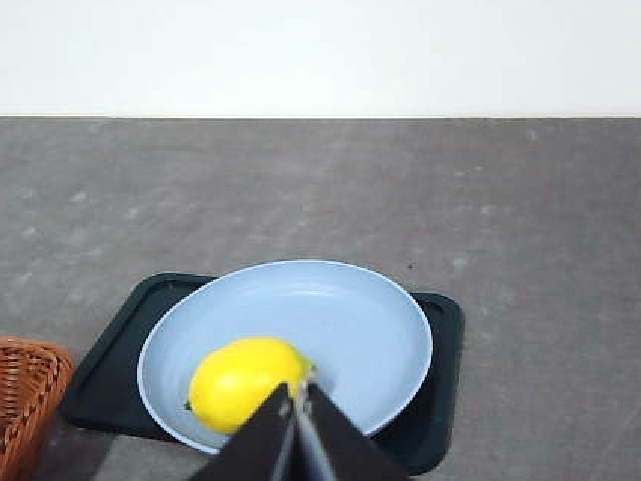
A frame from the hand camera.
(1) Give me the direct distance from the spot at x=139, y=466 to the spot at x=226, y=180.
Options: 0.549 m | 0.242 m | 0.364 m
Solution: 0.364 m
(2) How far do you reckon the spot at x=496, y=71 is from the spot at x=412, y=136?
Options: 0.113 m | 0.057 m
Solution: 0.113 m
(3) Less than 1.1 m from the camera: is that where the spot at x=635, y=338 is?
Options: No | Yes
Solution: Yes
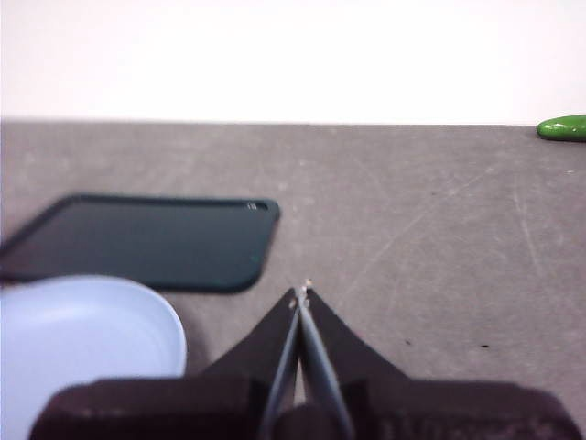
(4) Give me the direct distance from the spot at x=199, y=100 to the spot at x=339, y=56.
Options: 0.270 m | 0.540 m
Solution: 0.270 m
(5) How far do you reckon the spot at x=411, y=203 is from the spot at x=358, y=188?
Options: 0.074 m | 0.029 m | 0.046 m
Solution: 0.074 m
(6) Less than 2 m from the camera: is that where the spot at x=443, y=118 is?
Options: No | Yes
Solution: Yes
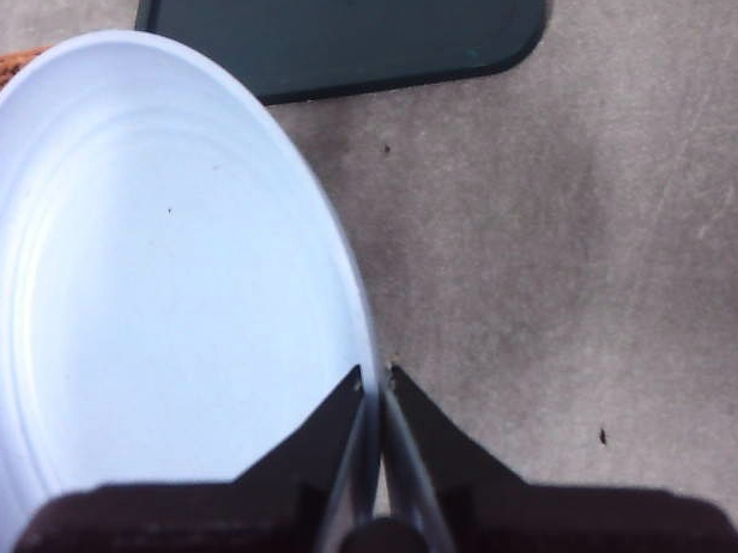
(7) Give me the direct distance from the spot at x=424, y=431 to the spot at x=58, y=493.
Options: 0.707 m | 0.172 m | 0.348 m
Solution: 0.172 m
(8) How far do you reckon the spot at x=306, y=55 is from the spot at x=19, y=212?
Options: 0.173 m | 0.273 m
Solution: 0.173 m
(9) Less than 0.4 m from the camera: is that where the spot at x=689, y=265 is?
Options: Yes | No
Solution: Yes
